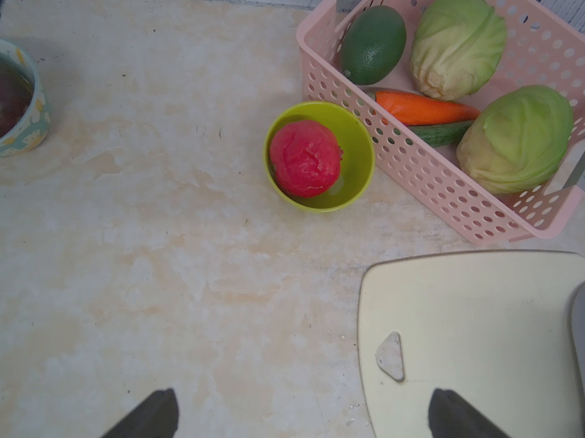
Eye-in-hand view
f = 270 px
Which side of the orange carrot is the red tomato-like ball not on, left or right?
right
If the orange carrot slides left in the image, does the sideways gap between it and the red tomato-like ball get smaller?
yes
